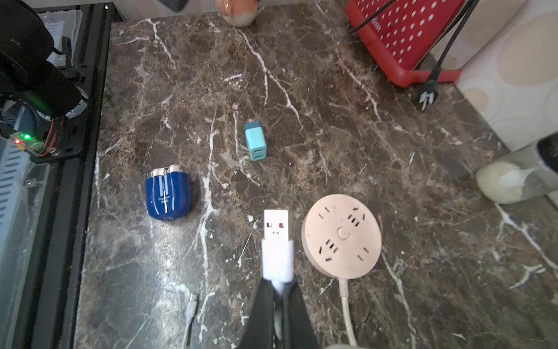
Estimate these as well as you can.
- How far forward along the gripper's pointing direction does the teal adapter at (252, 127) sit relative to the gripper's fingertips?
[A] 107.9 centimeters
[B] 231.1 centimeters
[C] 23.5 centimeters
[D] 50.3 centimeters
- [C] 23.5 centimeters
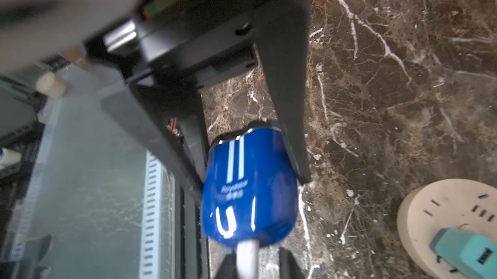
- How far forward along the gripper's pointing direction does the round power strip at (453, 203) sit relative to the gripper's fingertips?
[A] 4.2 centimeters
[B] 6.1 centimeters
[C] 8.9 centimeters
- [C] 8.9 centimeters
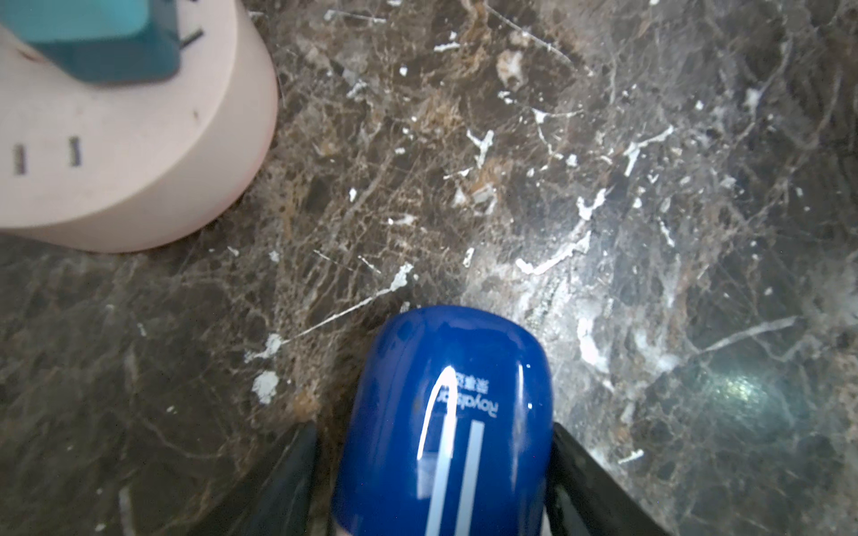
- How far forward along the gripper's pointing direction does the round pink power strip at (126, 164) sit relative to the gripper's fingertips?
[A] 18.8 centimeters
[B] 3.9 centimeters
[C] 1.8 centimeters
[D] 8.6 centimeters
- [C] 1.8 centimeters
